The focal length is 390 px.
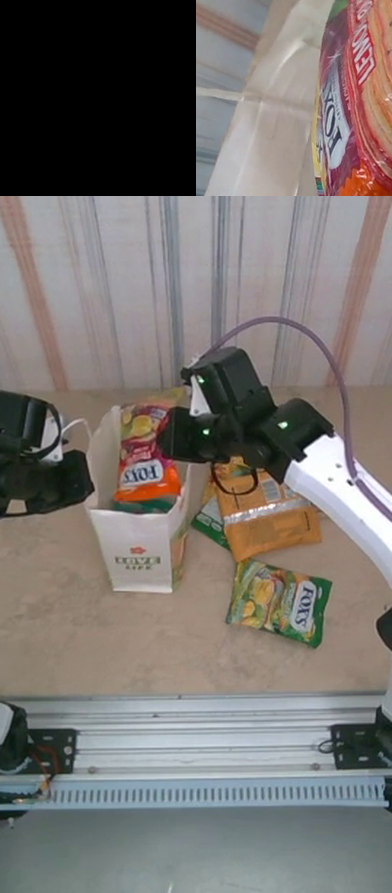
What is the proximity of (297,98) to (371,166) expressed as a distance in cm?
15.7

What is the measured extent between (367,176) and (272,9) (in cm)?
61.7

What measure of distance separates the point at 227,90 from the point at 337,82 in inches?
25.31

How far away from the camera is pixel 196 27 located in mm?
667

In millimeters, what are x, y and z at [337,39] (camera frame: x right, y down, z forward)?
(12, -16, 106)

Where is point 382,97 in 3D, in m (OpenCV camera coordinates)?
(0.018, 0.000, 0.078)

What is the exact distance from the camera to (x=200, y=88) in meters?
0.692

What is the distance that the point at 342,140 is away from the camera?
0.086 m

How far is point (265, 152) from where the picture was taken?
226mm

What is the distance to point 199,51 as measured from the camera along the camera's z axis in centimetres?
67.8

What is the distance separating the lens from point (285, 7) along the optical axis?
25.40 inches

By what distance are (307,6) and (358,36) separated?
11.8 centimetres

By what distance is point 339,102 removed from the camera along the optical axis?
92mm

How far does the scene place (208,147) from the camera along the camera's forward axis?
2.366 ft

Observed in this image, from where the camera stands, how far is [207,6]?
67.2 cm

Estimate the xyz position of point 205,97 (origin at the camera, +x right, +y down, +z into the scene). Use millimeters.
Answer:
(-151, -1, 701)
